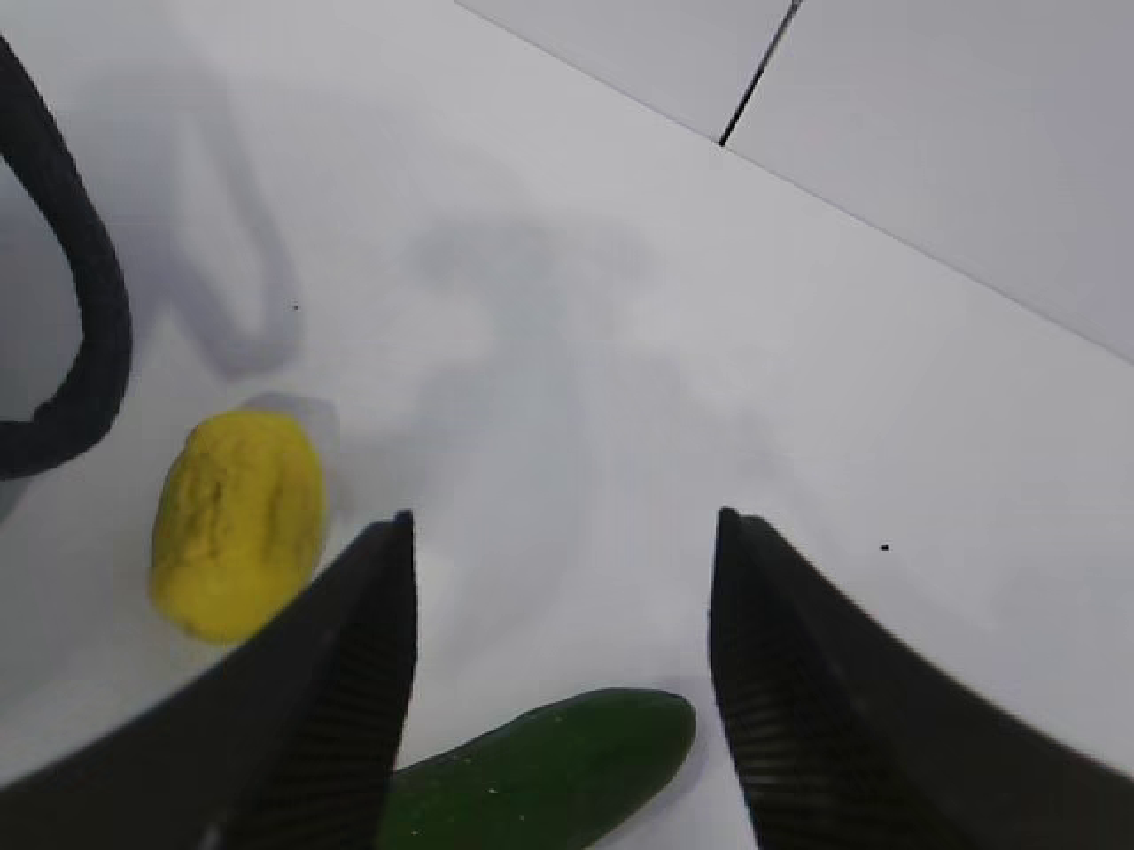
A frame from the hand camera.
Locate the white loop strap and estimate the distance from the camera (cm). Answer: I don't see the white loop strap anywhere in the frame.
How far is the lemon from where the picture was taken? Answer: 24 centimetres
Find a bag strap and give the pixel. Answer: (105, 305)
